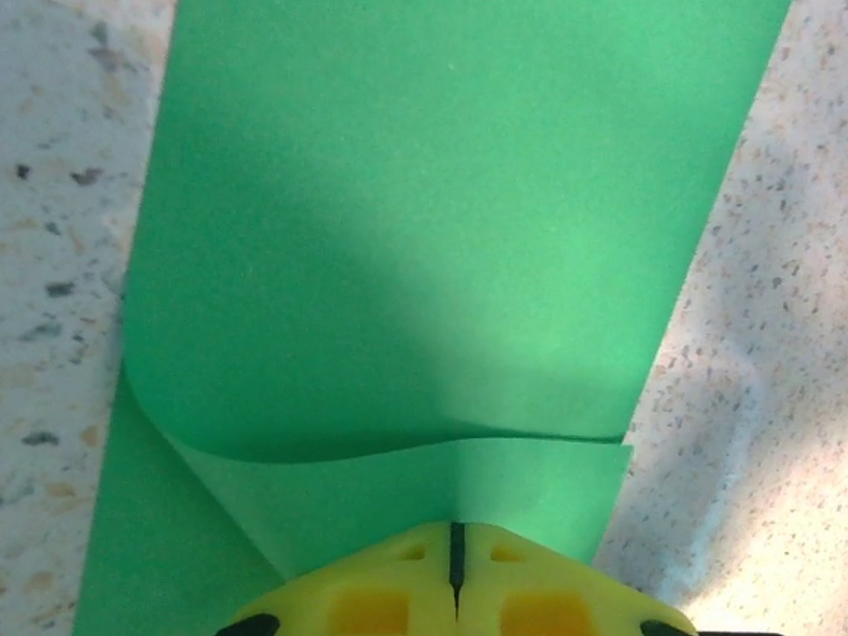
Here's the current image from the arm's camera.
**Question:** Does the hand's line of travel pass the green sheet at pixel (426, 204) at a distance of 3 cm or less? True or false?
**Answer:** False

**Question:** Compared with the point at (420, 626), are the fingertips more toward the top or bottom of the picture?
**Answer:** Top

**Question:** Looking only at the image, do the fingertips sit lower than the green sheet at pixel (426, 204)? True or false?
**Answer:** True

